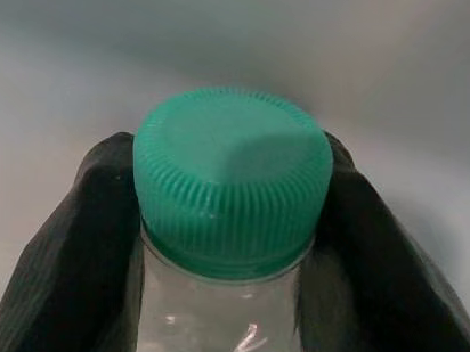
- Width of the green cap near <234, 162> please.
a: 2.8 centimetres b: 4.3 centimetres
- a: 2.8 centimetres
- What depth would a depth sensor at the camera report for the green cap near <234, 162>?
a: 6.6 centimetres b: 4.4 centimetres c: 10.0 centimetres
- a: 6.6 centimetres
